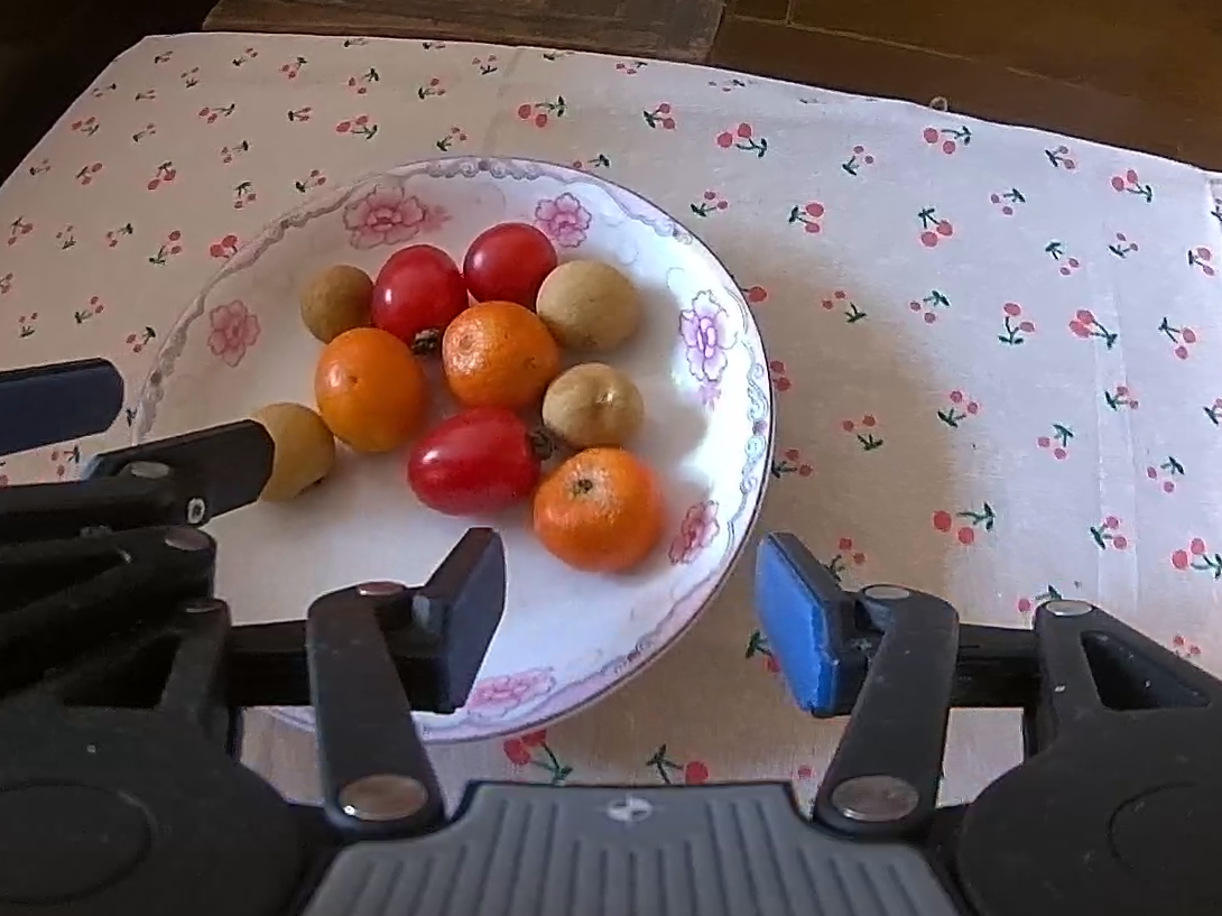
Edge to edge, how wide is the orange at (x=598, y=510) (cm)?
Something like 3.3 cm.
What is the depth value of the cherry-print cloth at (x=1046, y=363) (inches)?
Around 10.1 in.
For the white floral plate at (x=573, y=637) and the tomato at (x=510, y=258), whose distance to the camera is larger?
The tomato lies farther out.
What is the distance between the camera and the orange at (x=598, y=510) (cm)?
I'd say 20.9 cm.
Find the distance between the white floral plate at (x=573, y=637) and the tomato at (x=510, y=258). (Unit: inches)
Straight line: 4.5 in.
